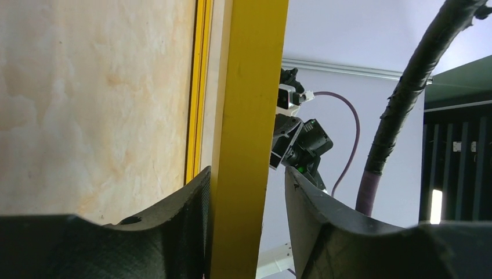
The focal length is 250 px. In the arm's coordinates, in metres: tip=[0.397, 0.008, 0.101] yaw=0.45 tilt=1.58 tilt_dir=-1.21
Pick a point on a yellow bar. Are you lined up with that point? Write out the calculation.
Yellow bar: pixel (255, 17)
Spot straight below the gripper: (101, 167)
Offset right in the image ≈ 0.096 m
Offset up in the image ≈ 0.003 m
Image right, in the arm's axes = (cos(yaw), sin(yaw)) = (cos(0.45), sin(0.45)) = (0.900, 0.435)
Image up, in the arm's axes = (-sin(yaw), cos(yaw)) = (-0.435, 0.900)
Move = offset right × image right + offset up × image up = 0.096 × (0.900, 0.435) + 0.003 × (-0.435, 0.900) = (0.085, 0.044) m
Goal = tip + move = (0.397, 0.008) + (0.085, 0.044) = (0.482, 0.052) m
Distance to move = √(0.085² + 0.044²) = 0.096 m
Lined up (within 0.02 m)? 0.096 ≥ 0.02, so no
